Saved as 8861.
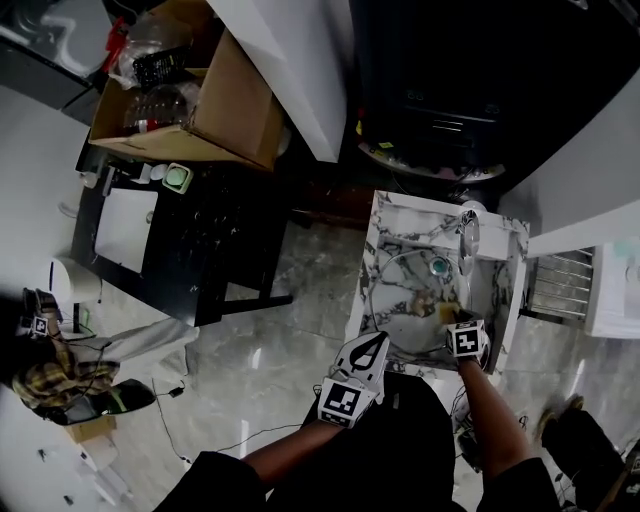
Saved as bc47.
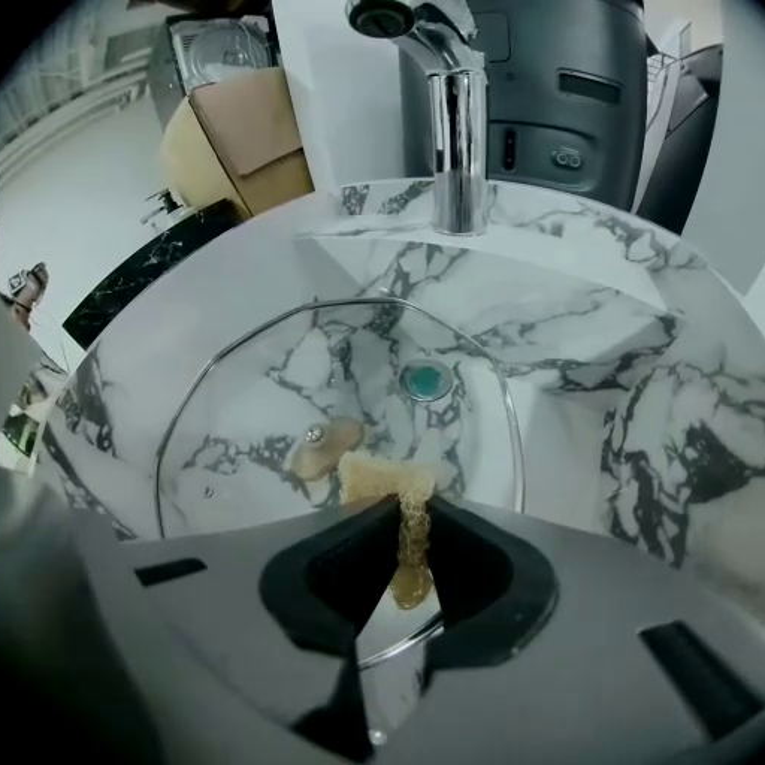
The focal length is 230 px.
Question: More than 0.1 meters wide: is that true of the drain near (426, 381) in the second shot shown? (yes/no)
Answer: no

